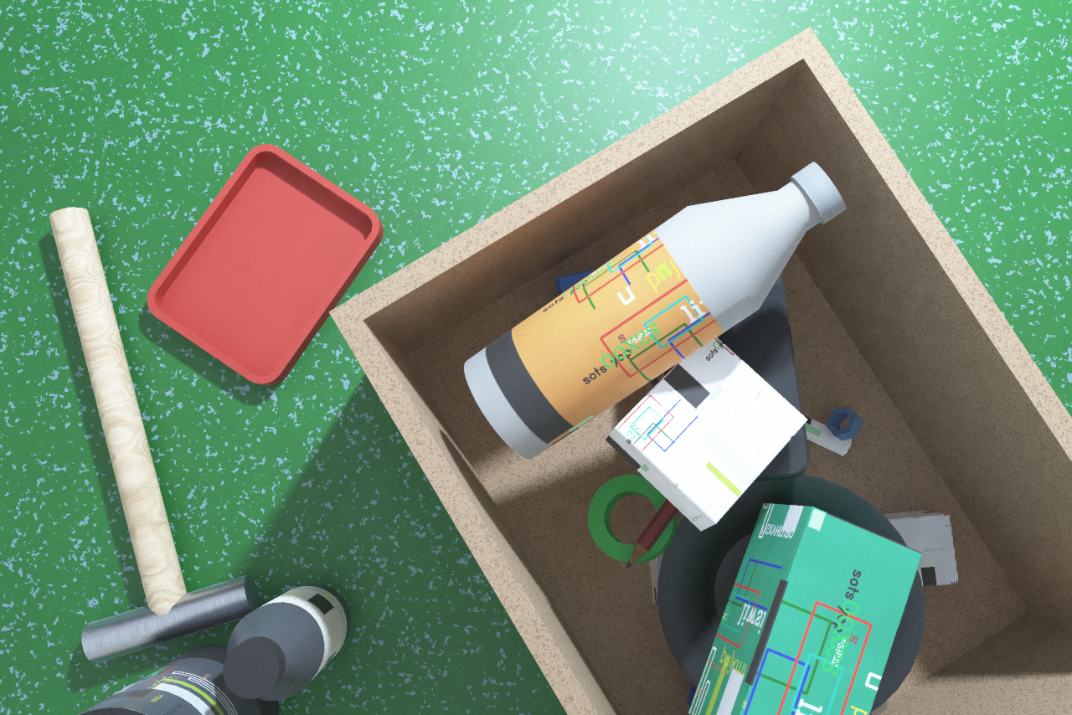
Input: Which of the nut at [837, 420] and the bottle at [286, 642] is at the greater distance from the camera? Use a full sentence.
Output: Between the nut at [837, 420] and the bottle at [286, 642], the object deeper in the scene is the nut.
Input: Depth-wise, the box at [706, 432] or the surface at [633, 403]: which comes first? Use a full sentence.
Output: Between the surface at [633, 403] and the box at [706, 432], the nearer to the camera turns out to be the box at [706, 432].
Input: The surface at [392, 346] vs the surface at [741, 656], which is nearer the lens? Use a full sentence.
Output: Between the surface at [392, 346] and the surface at [741, 656], the one more in the foreground is the surface at [741, 656].
